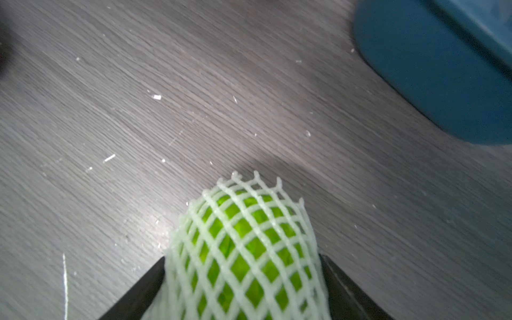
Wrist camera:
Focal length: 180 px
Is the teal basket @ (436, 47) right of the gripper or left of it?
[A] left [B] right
B
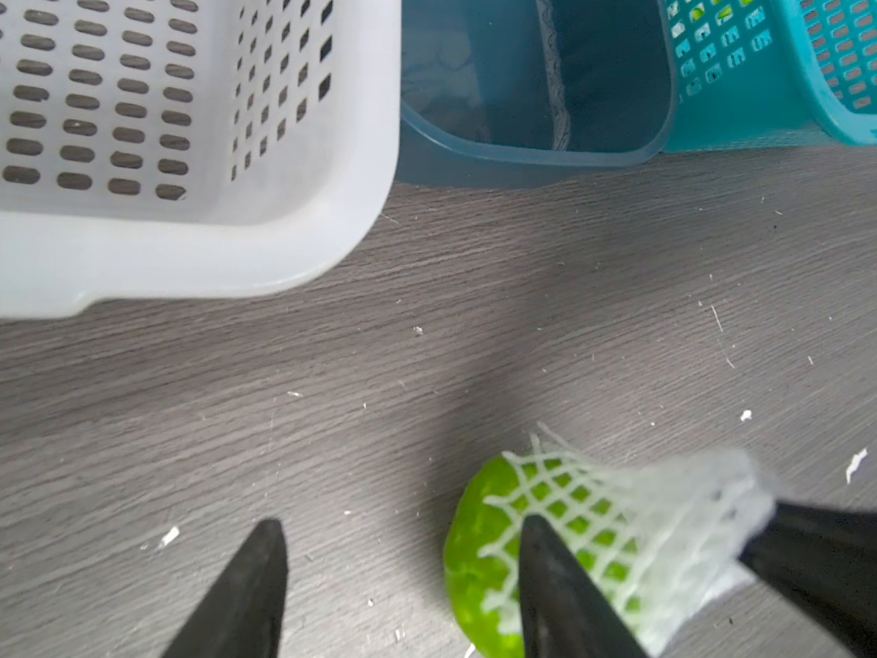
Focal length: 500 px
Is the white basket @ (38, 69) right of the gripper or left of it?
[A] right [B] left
B
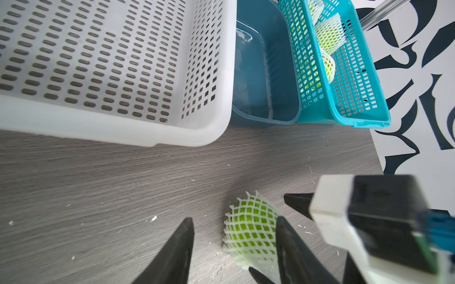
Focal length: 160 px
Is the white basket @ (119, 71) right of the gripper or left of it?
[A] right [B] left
B
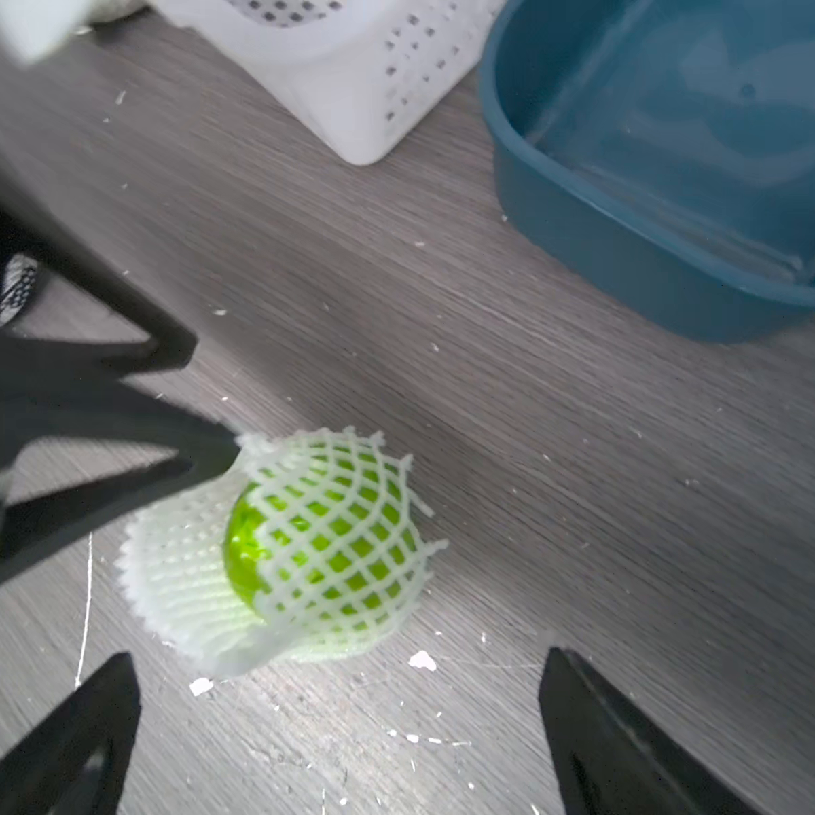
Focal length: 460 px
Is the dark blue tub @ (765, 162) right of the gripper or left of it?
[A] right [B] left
A
